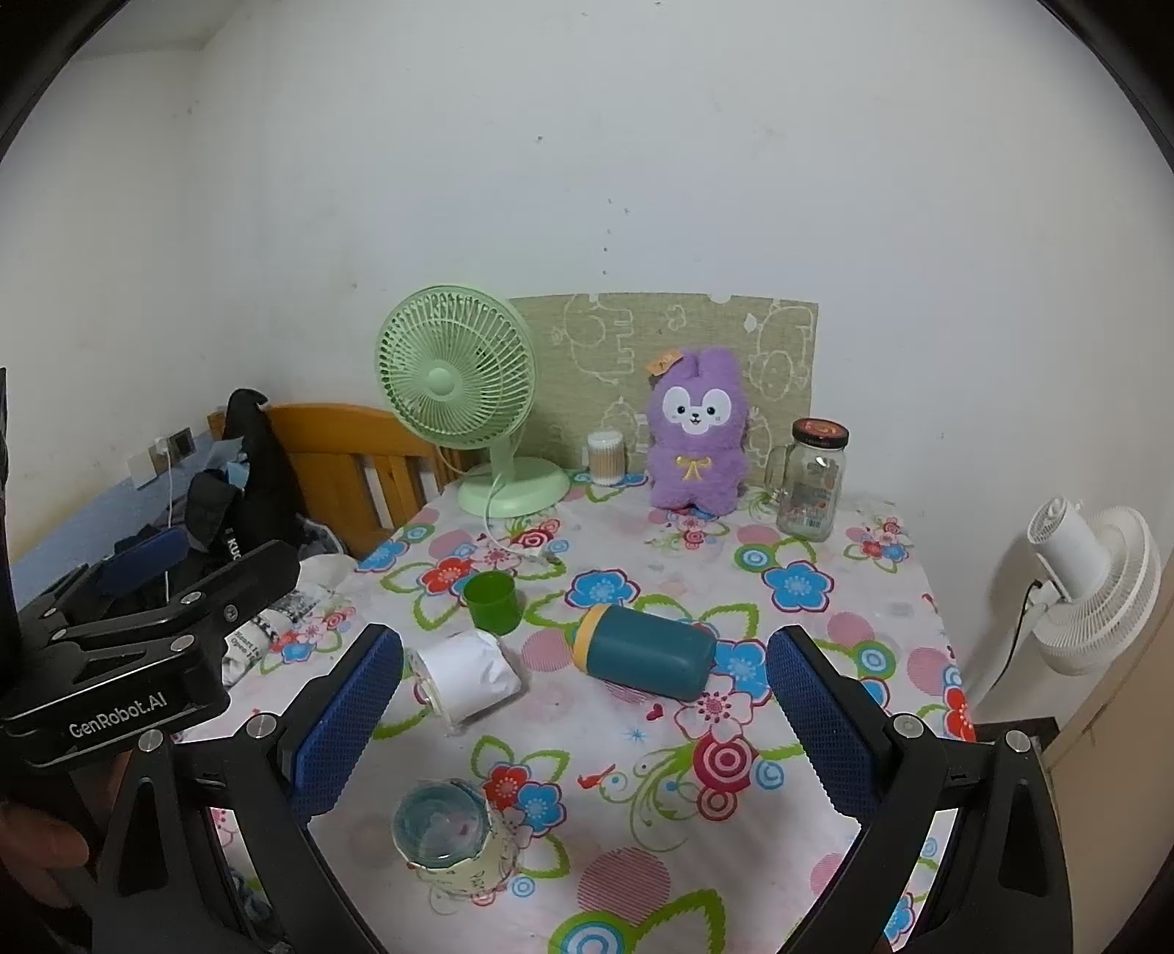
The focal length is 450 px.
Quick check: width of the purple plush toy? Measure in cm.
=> About 12.4 cm.
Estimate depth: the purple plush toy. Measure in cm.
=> About 56.7 cm.
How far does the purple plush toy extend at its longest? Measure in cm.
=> About 21.3 cm.
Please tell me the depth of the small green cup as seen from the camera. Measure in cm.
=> About 44.4 cm.
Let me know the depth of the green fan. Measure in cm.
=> About 48.8 cm.
